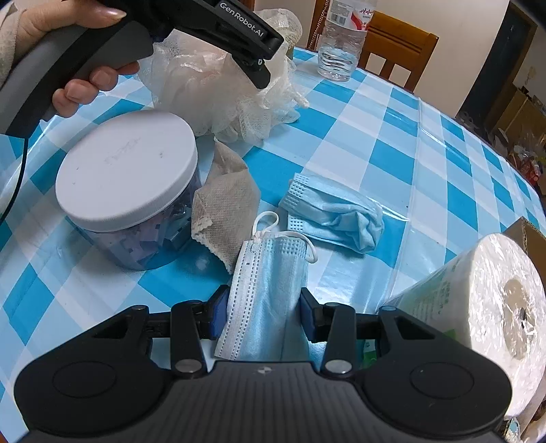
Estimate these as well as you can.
what depth is the beige cloth seen at (225, 201) at
Answer in cm. Format: JSON
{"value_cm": 15.0}
Quick one: point (387, 271) or the white lid seen at (126, 170), which is farther out from the camera? Format: JSON
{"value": "point (387, 271)"}
distance from the beige cloth seen at (225, 201) to the blue face mask seen at (269, 290), in cm? Format: JSON
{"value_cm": 5.8}
Which is farther away in this picture, the blue face mask seen at (269, 290) or point (312, 288)? Format: JSON
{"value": "point (312, 288)"}
